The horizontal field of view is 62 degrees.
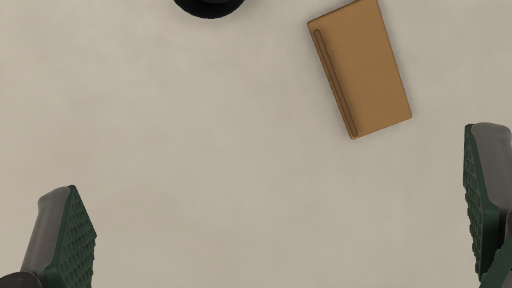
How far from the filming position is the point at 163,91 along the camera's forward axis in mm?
595

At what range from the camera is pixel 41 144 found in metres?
0.636

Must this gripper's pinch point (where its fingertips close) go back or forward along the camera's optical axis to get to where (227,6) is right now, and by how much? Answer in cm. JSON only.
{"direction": "forward", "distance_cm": 33.1}

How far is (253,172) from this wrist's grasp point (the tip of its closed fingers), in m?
0.493

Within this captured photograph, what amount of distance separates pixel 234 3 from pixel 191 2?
0.183 feet

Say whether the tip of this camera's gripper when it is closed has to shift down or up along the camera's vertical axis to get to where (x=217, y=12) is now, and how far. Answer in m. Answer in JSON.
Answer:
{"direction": "up", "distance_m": 0.161}

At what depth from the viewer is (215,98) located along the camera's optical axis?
23.53 inches

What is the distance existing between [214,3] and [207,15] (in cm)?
7.1

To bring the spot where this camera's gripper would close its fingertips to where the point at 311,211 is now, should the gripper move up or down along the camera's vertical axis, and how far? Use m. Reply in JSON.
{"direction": "down", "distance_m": 0.093}

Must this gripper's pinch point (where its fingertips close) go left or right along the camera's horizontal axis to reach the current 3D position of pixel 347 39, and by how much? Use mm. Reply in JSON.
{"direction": "right", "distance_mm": 113}

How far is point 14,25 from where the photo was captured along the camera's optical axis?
0.558 meters

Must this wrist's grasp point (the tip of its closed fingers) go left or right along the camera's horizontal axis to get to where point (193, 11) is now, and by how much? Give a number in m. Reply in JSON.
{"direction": "left", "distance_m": 0.073}

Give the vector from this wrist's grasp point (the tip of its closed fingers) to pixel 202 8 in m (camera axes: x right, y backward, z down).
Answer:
(-0.066, -0.334, -0.170)

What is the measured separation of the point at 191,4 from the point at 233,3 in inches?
1.91

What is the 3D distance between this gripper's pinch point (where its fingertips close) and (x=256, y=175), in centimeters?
49.6

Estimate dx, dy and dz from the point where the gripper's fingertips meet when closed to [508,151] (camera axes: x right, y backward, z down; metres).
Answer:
(0.071, 0.031, -0.012)

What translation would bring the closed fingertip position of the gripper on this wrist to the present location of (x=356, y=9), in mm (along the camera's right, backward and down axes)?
(120, -371, -181)

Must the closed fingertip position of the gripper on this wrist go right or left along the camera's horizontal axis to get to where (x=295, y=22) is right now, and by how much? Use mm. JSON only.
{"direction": "right", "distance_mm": 47}

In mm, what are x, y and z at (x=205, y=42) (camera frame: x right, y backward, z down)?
(-67, -563, -134)

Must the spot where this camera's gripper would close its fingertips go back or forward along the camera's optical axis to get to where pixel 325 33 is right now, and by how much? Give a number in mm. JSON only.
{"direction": "forward", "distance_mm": 385}
